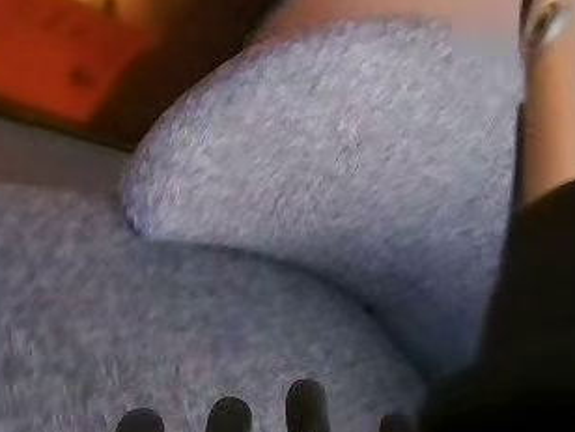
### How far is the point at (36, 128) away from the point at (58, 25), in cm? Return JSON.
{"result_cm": 20.4}

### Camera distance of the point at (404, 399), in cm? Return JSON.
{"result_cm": 67.2}

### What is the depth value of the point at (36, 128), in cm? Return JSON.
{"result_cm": 114.1}

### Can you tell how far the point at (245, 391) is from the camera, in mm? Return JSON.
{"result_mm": 483}

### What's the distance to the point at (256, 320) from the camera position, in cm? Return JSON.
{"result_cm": 56.6}

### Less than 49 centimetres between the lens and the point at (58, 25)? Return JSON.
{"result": false}

